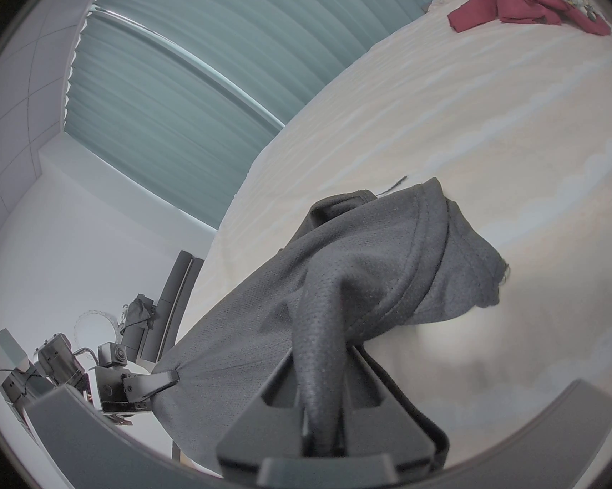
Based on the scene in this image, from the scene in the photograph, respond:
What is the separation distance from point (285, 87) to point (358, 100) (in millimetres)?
1195

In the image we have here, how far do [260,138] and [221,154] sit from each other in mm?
418

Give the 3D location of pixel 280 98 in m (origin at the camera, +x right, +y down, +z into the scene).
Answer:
(-0.209, -1.097, 1.168)

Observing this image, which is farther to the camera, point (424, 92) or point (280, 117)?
point (280, 117)

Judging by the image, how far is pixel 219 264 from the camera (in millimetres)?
457

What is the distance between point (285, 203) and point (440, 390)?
296 mm

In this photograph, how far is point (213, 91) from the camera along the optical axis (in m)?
1.100

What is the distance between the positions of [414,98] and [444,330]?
0.840 feet

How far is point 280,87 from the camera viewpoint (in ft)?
3.601

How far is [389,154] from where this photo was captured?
6.31 inches

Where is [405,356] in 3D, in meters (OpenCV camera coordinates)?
(0.051, 0.059, 0.080)

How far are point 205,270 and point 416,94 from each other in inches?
28.95

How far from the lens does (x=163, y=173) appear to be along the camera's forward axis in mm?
1636

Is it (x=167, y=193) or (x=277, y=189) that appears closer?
(x=277, y=189)

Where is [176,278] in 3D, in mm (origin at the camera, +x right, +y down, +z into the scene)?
(-1379, 362, 1729)

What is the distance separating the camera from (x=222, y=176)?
5.709ft

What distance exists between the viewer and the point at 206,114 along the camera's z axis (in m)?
1.247

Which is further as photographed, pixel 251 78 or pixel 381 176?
pixel 251 78

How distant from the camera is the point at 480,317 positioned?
61mm

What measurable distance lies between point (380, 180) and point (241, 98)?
5.138 feet

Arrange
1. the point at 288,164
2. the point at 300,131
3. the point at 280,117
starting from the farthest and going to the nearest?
the point at 280,117, the point at 300,131, the point at 288,164

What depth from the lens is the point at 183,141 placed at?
1406mm

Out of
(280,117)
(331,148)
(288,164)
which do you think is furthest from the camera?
(280,117)
